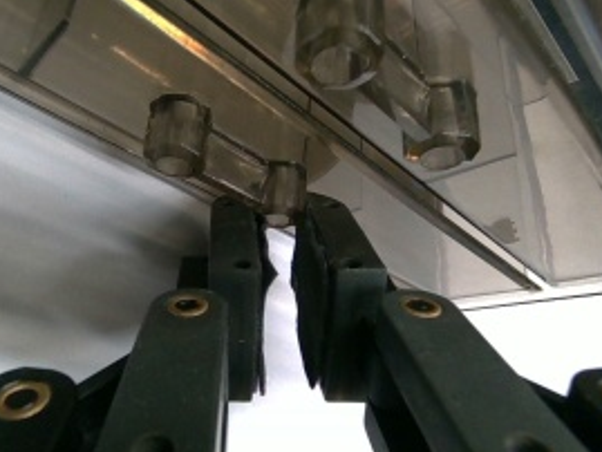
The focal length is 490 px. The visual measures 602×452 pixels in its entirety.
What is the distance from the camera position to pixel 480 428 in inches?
1.95

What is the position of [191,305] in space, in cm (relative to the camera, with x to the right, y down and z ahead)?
(-1.5, 1.1, 6.3)

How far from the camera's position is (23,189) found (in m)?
0.07

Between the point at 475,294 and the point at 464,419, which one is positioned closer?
the point at 464,419

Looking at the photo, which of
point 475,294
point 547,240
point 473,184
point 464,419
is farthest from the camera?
point 475,294

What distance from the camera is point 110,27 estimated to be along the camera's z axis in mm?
59

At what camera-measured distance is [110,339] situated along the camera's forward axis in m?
0.08

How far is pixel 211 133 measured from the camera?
75 mm

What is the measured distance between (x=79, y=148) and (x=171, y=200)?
0.062 feet

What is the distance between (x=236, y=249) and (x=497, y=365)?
3.9cm

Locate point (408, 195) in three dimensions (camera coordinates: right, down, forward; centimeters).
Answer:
(2.0, -0.6, 9.6)

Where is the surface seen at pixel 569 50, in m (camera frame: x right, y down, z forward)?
(0.035, -0.023, 0.069)

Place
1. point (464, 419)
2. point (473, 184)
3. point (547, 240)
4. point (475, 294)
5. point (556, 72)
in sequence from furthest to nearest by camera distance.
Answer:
point (475, 294), point (547, 240), point (473, 184), point (556, 72), point (464, 419)

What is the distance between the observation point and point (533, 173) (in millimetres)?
96

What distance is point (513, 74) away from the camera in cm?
7.3

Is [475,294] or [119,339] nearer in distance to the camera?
[119,339]

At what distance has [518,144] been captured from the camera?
88mm

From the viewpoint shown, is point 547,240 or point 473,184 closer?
point 473,184

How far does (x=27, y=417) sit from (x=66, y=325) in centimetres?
3.1

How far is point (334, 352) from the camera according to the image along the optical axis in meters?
0.08

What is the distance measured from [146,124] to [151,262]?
0.03 metres

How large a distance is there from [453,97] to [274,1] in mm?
30
